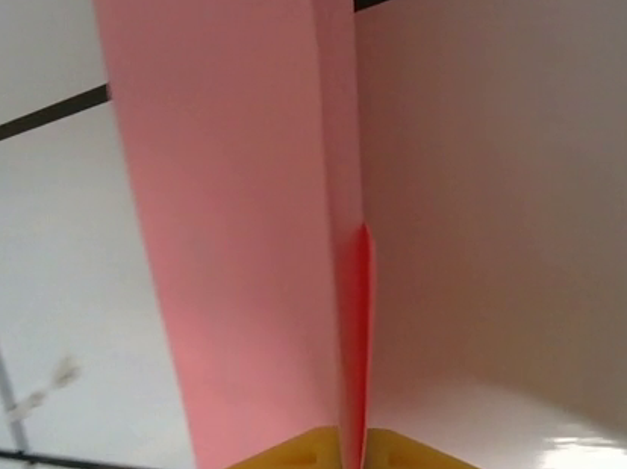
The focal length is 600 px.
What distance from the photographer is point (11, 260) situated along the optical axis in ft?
0.588

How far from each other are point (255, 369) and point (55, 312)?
0.233 feet

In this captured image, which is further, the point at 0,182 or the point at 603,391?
the point at 0,182

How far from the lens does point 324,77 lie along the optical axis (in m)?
0.111

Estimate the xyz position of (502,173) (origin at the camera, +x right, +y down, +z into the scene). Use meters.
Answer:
(0.031, -0.010, 0.098)

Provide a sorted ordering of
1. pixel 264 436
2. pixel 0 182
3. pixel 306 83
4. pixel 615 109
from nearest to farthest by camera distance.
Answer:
pixel 615 109, pixel 306 83, pixel 264 436, pixel 0 182

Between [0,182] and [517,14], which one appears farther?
[0,182]

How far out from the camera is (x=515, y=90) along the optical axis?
3.70 inches

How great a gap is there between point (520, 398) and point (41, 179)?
0.432 feet

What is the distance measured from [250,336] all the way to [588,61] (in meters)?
0.088

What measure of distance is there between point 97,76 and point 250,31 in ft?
0.151

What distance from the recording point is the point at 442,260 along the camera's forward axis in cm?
10.7

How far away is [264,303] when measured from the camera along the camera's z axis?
0.131 metres

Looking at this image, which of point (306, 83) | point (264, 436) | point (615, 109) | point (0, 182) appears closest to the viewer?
point (615, 109)

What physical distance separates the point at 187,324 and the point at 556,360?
85 mm

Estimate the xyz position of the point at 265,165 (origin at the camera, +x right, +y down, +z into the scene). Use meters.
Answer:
(-0.010, -0.014, 0.123)

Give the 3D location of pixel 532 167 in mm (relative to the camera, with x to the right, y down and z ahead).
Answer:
(35, -11, 95)

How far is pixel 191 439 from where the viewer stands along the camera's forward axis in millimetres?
154

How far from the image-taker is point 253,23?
117mm

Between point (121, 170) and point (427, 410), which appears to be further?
point (121, 170)

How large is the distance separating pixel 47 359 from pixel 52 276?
1.11 inches

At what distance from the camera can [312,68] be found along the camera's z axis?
0.112 metres

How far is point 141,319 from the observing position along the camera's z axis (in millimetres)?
154
